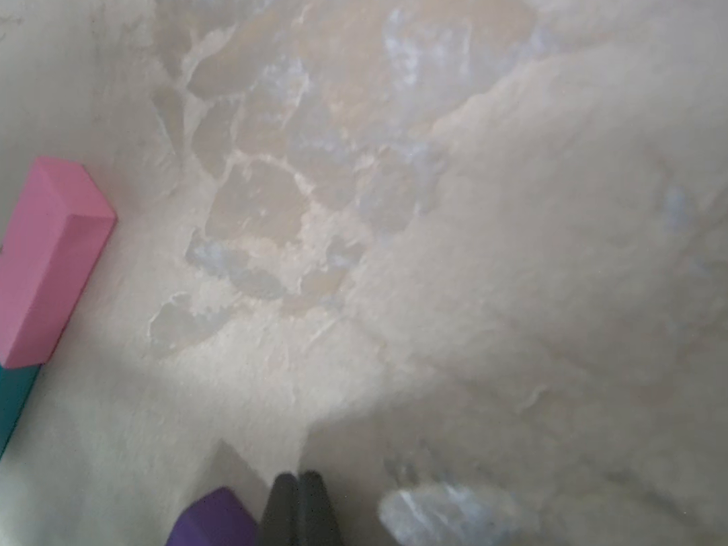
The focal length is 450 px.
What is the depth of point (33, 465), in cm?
16.6
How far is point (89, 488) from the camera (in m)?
0.15
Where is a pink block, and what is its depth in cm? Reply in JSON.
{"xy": [62, 216], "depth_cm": 13.1}
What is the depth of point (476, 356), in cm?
8.2
